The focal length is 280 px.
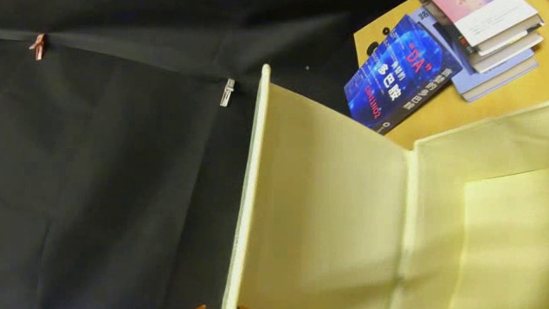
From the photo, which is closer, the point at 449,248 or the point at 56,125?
the point at 449,248

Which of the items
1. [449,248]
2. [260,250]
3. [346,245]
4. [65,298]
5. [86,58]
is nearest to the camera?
[260,250]

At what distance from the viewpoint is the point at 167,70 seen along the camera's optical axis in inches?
34.50

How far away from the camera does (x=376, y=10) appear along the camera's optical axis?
0.680 m

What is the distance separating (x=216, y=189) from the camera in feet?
2.698

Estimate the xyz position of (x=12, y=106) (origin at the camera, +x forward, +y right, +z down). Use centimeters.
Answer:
(61.8, -81.9, -22.5)

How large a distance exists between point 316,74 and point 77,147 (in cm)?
82.9

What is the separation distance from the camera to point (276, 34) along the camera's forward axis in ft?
2.686

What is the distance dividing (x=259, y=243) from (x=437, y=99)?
1.523ft

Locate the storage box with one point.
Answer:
[516,252]

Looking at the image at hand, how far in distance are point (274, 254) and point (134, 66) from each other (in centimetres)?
91.2

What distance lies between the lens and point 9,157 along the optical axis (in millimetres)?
578

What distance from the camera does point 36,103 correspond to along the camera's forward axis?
661 mm

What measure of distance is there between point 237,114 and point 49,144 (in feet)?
1.997

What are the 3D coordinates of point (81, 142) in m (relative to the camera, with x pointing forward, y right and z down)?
(0.695, -0.554, -0.061)

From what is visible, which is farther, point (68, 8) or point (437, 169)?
point (68, 8)

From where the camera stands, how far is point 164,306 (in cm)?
64.3

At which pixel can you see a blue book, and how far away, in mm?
(401, 71), 477 mm

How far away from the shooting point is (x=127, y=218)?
68.7cm
